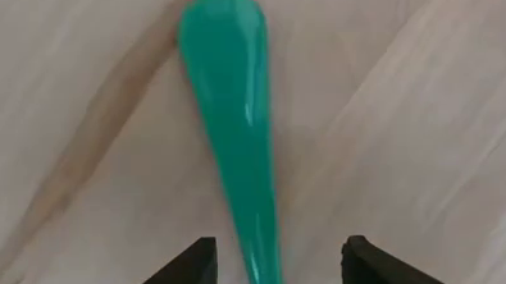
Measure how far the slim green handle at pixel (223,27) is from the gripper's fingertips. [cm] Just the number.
5.9
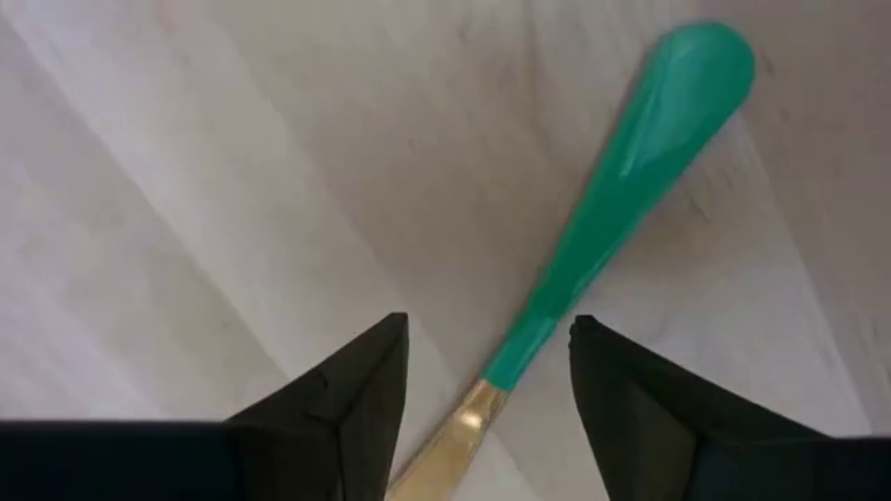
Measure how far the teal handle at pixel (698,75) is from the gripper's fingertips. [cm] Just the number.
7.5
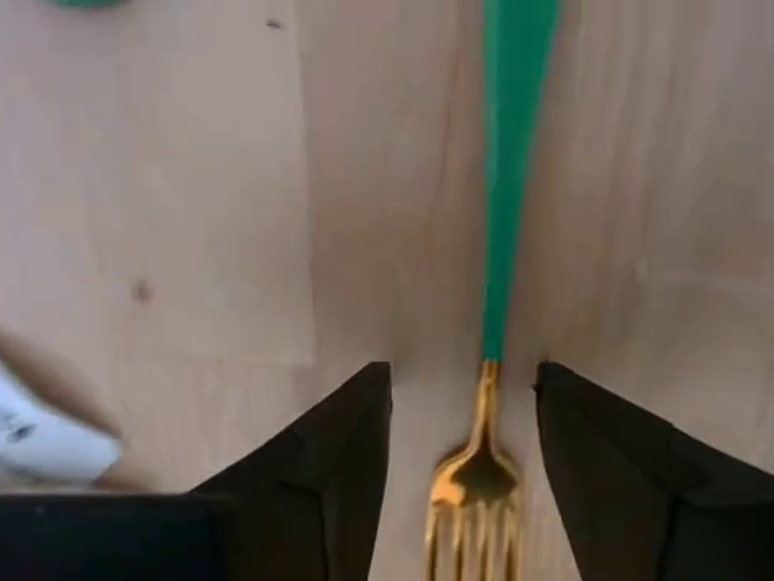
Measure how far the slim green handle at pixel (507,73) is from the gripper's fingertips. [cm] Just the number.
6.1
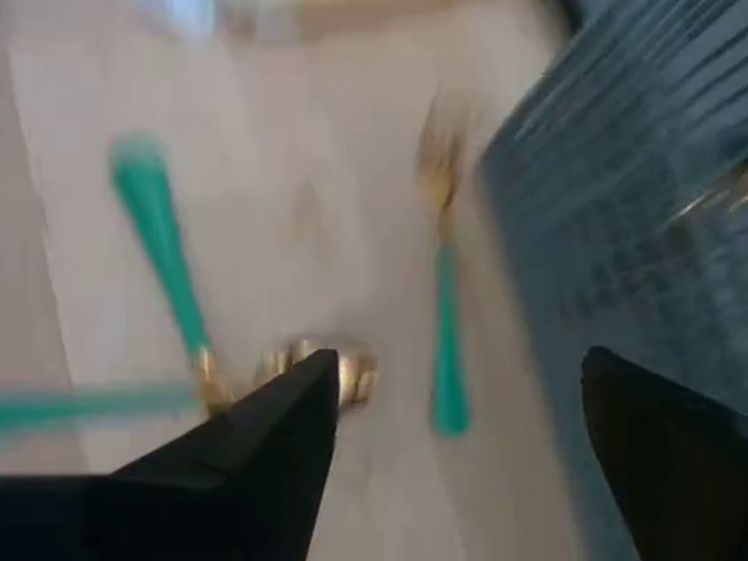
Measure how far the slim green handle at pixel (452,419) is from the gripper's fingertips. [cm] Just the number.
14.9
